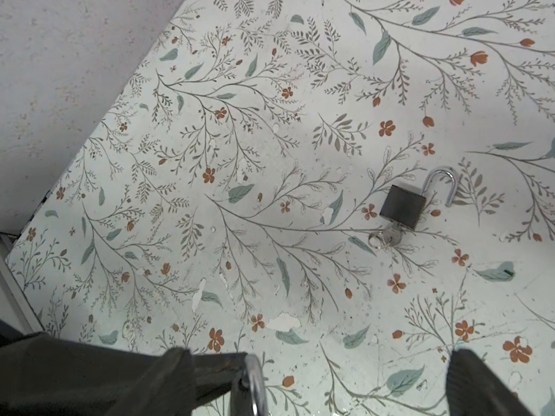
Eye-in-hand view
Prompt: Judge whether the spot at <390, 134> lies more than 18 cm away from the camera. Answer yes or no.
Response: Yes

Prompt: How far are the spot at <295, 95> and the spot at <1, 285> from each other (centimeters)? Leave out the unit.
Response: 46.1

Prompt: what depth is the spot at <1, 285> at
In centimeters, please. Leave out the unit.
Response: 53.9

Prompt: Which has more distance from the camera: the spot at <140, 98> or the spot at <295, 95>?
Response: spot at <140, 98>

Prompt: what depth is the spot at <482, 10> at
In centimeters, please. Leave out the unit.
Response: 31.4

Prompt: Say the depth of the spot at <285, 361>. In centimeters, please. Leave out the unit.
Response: 32.5

